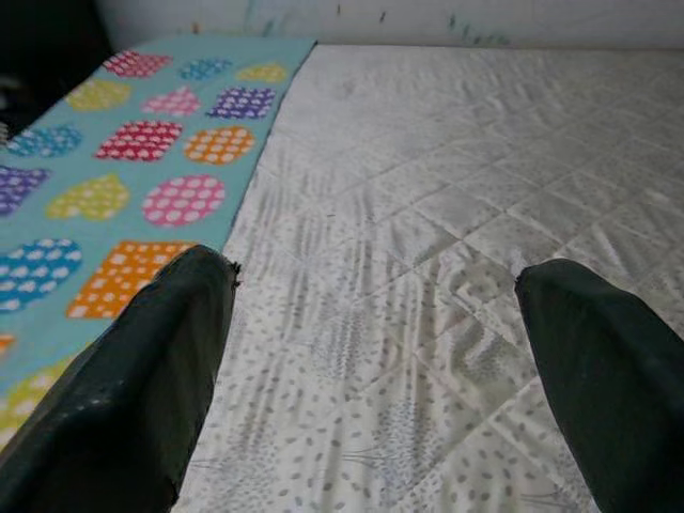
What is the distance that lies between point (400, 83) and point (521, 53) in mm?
370

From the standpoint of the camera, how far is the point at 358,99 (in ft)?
2.972

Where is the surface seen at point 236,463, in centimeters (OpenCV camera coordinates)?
(-9.3, 18.3, 37.8)

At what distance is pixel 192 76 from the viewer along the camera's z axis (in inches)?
38.93

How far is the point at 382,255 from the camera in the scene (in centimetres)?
56.2

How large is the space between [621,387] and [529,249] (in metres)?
0.539

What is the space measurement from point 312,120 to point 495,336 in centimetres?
56.0

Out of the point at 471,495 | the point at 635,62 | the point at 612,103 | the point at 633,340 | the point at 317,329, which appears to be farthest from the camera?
the point at 635,62

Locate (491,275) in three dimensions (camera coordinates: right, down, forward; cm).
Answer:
(18.3, 2.6, 53.4)

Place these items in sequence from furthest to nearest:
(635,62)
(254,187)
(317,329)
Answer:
1. (635,62)
2. (254,187)
3. (317,329)

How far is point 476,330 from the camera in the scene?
474 millimetres

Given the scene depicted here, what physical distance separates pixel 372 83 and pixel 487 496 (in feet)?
2.761

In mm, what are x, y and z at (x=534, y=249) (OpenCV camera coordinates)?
(251, -6, 566)

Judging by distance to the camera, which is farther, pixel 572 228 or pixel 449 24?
pixel 449 24

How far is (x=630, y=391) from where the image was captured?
6.5 cm

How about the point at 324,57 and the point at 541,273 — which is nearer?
the point at 541,273

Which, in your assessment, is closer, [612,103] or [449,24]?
[612,103]

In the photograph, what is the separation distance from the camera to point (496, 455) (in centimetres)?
37.7

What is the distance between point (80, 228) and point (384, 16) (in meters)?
0.917

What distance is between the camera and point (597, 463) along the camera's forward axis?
7.5 centimetres

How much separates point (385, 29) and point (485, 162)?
63.5cm

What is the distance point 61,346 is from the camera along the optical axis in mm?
474

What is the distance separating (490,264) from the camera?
0.548 metres
